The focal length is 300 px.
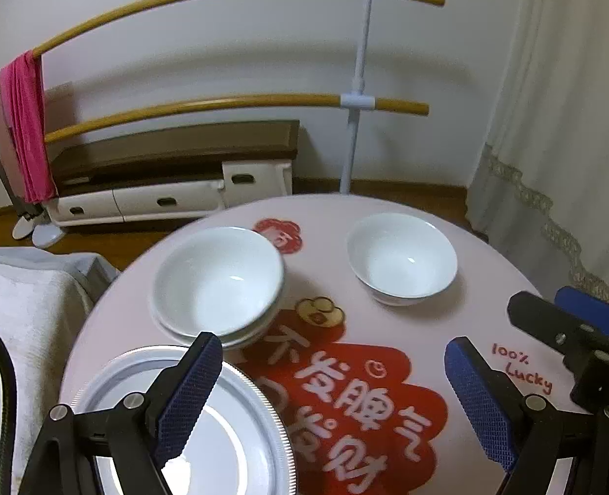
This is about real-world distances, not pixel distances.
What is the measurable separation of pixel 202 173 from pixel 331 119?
679 mm

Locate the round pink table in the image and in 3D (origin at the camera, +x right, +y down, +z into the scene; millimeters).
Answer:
[487,298], at (239, 67, 353)

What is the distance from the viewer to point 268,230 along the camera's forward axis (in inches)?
17.64

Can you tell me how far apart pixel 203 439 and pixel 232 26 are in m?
1.463

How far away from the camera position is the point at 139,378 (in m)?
0.255

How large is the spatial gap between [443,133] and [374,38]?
643mm

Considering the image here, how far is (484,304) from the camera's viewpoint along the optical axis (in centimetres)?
34.8

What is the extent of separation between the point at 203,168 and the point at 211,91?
0.395 metres

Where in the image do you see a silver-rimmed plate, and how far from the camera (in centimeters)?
(213, 445), 22.7 centimeters

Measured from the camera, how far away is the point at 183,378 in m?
0.091

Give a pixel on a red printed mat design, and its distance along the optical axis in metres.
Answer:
[355,413], 0.264 metres

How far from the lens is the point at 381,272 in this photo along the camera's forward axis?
377 millimetres

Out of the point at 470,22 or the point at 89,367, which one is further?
the point at 470,22

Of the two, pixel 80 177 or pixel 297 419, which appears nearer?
pixel 297 419

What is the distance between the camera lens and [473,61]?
1.163m

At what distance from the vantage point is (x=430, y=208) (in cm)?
162.9

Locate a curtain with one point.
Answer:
(599,132)

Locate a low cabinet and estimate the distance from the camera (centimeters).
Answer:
(168, 176), 132.4 centimeters

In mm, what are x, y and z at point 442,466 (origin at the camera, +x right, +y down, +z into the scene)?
(126, 207, 217)

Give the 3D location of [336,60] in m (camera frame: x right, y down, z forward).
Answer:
(0.129, -0.856, 1.223)

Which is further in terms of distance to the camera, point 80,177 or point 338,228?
point 80,177

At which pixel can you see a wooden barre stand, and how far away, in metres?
[360, 104], 1.056 metres

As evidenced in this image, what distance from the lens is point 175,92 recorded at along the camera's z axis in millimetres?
1299
